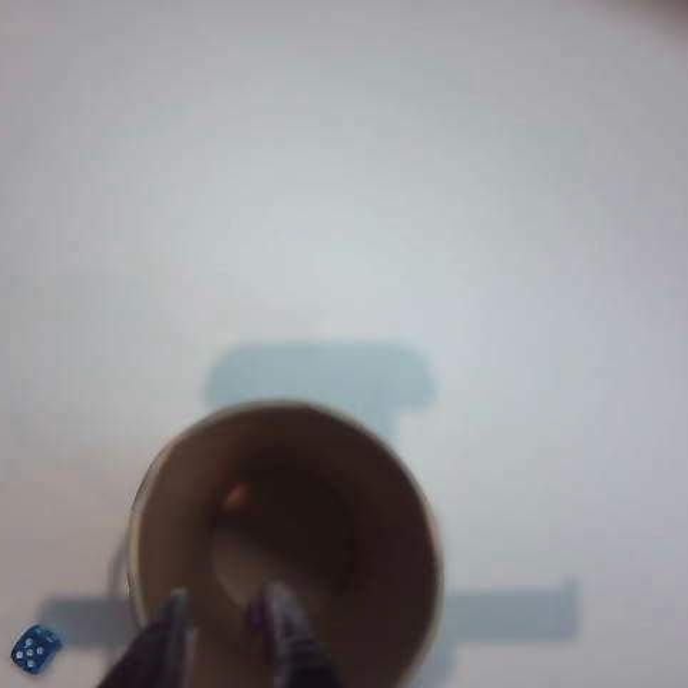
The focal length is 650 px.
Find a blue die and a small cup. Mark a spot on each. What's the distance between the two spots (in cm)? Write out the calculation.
Blue die: at (37, 644), depth ≈ 22.7 cm
Small cup: at (274, 490), depth ≈ 24.6 cm
Difference across the image ≈ 9.5 cm
Depth difference = 24.6 - 22.7 = 1.9 cm
Straight-line distance = sqrt(difference across the image^2 + depth difference^2) = sqrt(9.5^2 + 1.9^2) = 9.7 cm
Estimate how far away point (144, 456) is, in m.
0.254
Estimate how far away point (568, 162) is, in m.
0.294
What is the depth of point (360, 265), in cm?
27.8
